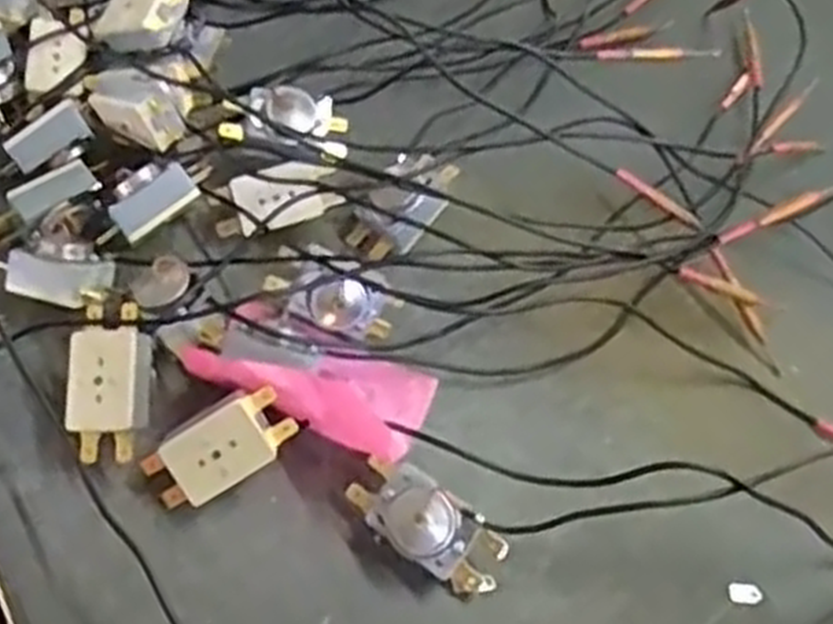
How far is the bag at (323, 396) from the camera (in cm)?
39.7
